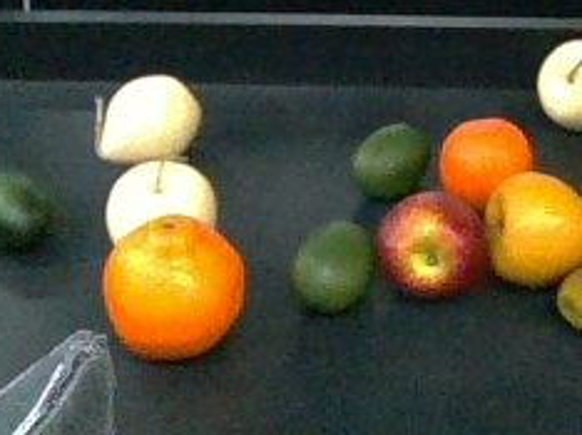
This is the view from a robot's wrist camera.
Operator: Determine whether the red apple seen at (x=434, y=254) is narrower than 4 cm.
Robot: No
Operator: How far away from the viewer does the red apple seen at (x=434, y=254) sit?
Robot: Roughly 71.4 cm from the viewpoint.
